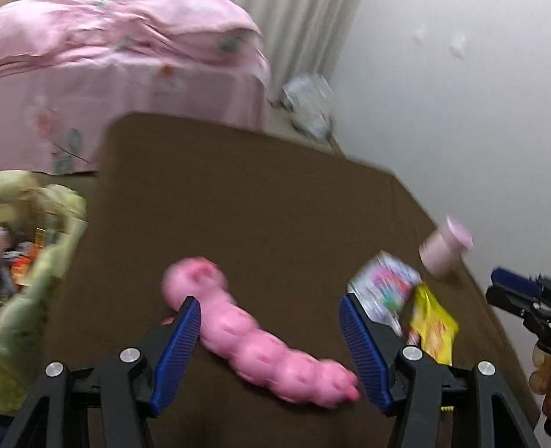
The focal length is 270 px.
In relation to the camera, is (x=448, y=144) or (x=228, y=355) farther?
(x=448, y=144)

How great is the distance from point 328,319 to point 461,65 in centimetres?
111.2

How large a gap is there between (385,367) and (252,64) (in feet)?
1.84

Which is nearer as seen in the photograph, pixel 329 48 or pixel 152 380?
pixel 152 380

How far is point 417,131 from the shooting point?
103.4 centimetres

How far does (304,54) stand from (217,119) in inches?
74.17

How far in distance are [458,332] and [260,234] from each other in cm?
26.4

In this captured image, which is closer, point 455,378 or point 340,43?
point 455,378

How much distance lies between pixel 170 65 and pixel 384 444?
0.59 metres

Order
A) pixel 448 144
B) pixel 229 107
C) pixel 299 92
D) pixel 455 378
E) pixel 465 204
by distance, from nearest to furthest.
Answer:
pixel 455 378, pixel 229 107, pixel 465 204, pixel 448 144, pixel 299 92

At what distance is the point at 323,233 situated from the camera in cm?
29.9

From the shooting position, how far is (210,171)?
1.007 ft

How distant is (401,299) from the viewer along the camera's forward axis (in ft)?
0.74

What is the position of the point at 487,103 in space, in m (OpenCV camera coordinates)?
(0.723, -0.419, 0.657)

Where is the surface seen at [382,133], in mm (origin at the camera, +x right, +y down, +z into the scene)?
(554, -473, 1294)

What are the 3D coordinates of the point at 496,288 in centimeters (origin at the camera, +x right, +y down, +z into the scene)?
(18.3, 5.0, 16.7)

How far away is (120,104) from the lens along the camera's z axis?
17.04 inches

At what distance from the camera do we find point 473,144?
737mm

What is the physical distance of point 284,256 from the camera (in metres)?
0.25

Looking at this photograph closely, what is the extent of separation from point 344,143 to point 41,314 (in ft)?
5.78

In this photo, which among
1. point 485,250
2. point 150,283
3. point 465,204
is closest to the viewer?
point 150,283

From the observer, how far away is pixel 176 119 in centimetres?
38.3

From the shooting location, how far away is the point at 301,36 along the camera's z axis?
1815 mm
